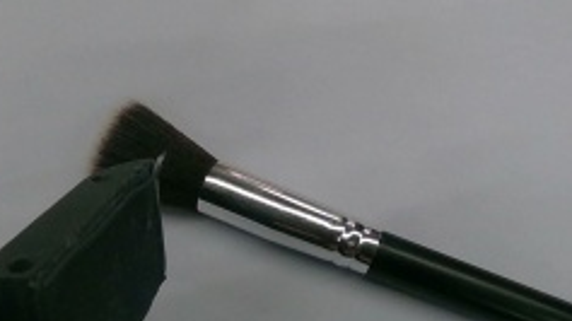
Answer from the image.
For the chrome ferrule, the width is 1.3 cm.
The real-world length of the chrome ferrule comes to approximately 4.5 cm.
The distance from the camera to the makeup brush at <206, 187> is 13.3 cm.
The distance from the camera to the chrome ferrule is 13.3 cm.
